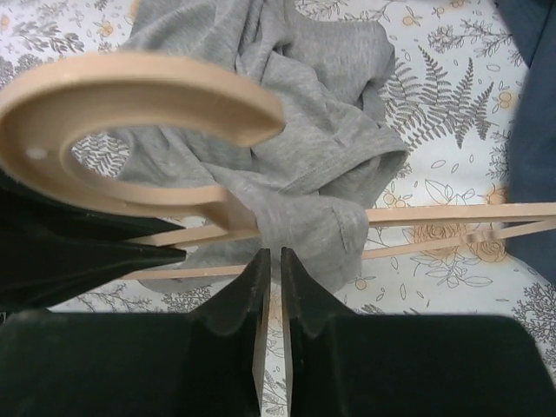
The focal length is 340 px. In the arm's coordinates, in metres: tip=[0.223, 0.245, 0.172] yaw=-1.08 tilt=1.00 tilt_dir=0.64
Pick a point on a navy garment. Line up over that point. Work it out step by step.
Navy garment: at (530, 19)
Where the gripper would land: (275, 256)
Gap right in the image ~ 0.176 m
Gap up in the image ~ 0.188 m
Image right, in the arm's axes = (cos(yaw), sin(yaw)) = (cos(-1.08), sin(-1.08)) = (0.471, -0.882)
Image up, in the arm's axes = (-sin(yaw), cos(yaw)) = (0.882, 0.471)
Move = gap right * image right + gap up * image up = 0.176 * (0.471, -0.882) + 0.188 * (0.882, 0.471) = (0.249, -0.067) m
New position = tip + move = (0.223, 0.245) + (0.249, -0.067) = (0.472, 0.178) m
Length of the move = sqrt(0.249**2 + (-0.067)**2) = 0.258 m
Lined up before moving (within 0.02 m)? 0.258 >= 0.02, so no
